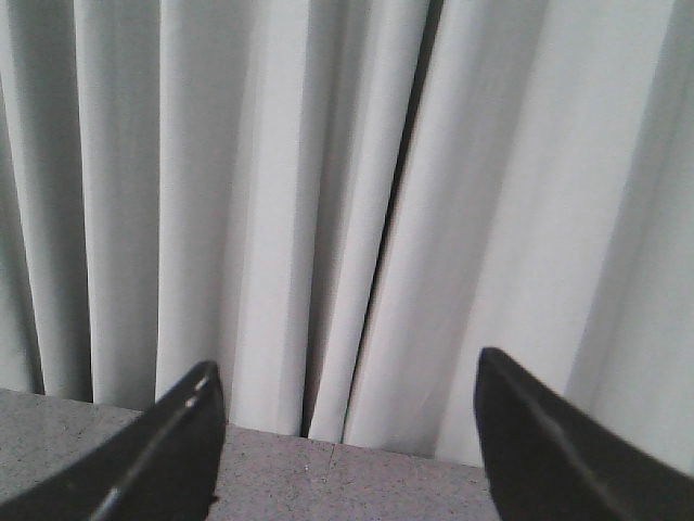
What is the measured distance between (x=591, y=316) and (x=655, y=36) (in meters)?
0.279

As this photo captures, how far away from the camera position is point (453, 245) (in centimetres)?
59.4

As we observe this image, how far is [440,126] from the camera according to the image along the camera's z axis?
528 mm

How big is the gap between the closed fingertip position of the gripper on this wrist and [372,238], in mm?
460

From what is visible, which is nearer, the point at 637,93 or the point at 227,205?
the point at 637,93

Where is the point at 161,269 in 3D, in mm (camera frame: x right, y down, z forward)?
(-205, 24, 601)

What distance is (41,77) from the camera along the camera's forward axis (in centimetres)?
58.1

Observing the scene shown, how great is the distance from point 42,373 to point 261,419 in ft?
0.952

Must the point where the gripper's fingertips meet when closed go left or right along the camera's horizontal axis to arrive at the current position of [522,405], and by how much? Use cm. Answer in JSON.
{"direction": "right", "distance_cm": 2.6}

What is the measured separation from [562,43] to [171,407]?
54.5 cm

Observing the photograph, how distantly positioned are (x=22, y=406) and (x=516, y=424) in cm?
73.2

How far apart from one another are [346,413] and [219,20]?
462 millimetres

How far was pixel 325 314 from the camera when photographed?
62.4 cm

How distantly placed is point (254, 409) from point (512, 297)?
34.0 centimetres

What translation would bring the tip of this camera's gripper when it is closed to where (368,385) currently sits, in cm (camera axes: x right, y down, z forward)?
(2.6, 13.0, 51.2)

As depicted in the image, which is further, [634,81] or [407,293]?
[407,293]

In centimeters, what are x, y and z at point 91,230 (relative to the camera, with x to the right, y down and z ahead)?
(-28.7, -2.0, 61.3)

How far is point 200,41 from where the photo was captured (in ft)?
1.759

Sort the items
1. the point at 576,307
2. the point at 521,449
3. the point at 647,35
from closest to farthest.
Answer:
1. the point at 521,449
2. the point at 647,35
3. the point at 576,307

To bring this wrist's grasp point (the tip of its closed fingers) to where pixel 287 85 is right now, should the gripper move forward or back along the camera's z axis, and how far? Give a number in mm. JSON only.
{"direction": "forward", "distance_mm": 410}

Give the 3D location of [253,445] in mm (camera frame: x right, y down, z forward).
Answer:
(-107, 234, 637)

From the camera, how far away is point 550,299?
58.7 centimetres

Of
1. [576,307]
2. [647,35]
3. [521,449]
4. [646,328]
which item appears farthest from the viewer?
[646,328]

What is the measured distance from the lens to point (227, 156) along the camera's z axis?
0.598 metres

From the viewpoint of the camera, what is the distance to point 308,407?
664 millimetres

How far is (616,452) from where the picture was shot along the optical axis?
7.3 cm

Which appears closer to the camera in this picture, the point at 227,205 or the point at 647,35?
the point at 647,35
